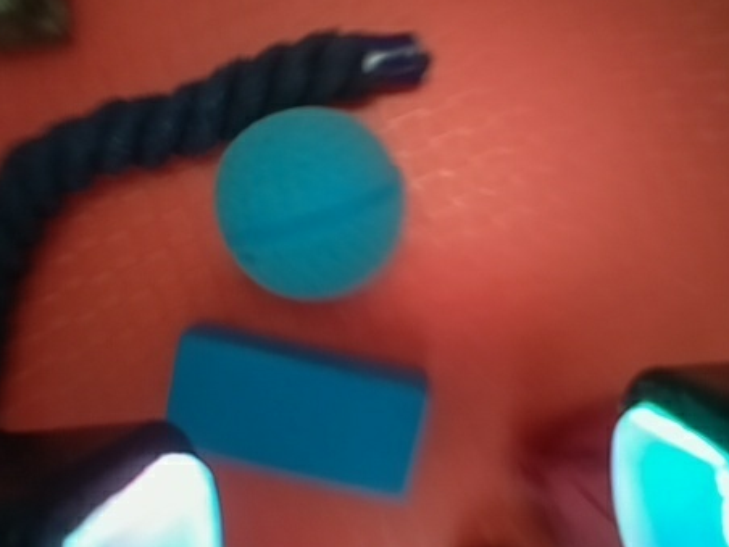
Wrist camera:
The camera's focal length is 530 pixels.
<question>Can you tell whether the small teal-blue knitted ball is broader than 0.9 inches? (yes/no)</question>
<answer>Yes.</answer>
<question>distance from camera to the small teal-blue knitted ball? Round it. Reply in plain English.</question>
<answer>Looking through the camera, the small teal-blue knitted ball is about 4 inches away.</answer>
